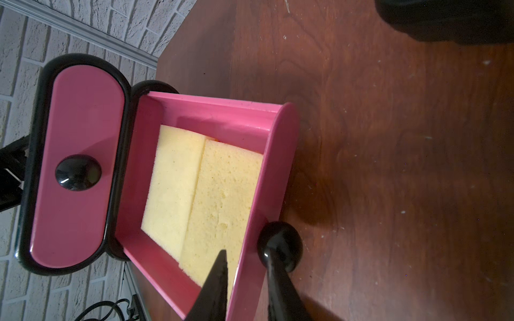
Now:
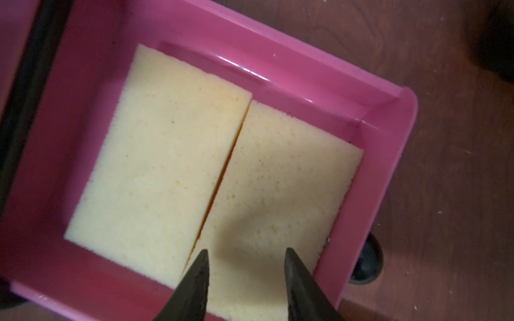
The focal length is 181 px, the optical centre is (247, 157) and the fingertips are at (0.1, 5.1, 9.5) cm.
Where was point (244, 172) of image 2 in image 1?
[205, 186]
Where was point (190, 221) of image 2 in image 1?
[183, 219]
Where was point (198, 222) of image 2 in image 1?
[186, 220]
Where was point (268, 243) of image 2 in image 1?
[221, 235]
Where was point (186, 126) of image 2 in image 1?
[178, 163]
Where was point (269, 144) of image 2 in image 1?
[216, 166]
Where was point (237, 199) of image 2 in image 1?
[202, 204]
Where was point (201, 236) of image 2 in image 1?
[188, 229]
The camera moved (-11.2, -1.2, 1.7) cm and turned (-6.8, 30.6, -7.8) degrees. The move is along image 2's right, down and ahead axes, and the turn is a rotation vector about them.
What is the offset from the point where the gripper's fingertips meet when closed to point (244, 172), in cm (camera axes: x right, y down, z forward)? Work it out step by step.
In image 1: (205, 186)
Lens distortion: small
Corrected for the turn = (205, 186) rotated by (6.8, -30.6, 7.8) degrees = (72, 154)
Shift in x = 72 − 244 = -172 px
Pixels from centre = 72 − 247 = -175 px
Depth = (focal length × move right − pixels from centre × move ahead) ÷ shift = (181 × (-11.2) − (-175) × 1.7) ÷ (-172) = (-2027.2 − (-297.5)) ÷ (-172) = -1729.7 ÷ (-172) = 10.1 cm
Right of the camera = (x − centre x) × depth ÷ focal length = (244 − 247) × 10.1 ÷ 181 = -0.2 cm
Down from the camera = (y − centre y) × depth ÷ focal length = (172 − 157) × 10.1 ÷ 181 = 0.8 cm
Offset = (right, down, depth) − fingertips = (-0.2, 0.8, 10.1) − (0.1, 5.1, 9.5) = (-0.3, -4.3, 0.6) cm
Between the fingers? no
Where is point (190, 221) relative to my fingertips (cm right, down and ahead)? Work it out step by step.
In image 1: (183, 219)
Lens distortion: small
Corrected for the turn = (183, 219) rotated by (6.8, -30.6, 7.8) degrees = (26, 197)
Shift in x = 26 − 190 = -164 px
Pixels from centre = 26 − 247 = -221 px
Depth = (focal length × move right − pixels from centre × move ahead) ÷ shift = (181 × (-11.2) − (-221) × 1.7) ÷ (-164) = (-2027.2 − (-375.7)) ÷ (-164) = -1651.5 ÷ (-164) = 10.1 cm
Right of the camera ≈ -3.2 cm
Down from the camera ≈ 3.3 cm
Offset = (right, down, depth) − fingertips = (-3.2, 3.3, 10.1) − (0.1, 5.1, 9.5) = (-3.3, -1.8, 0.6) cm
Between the fingers? maybe
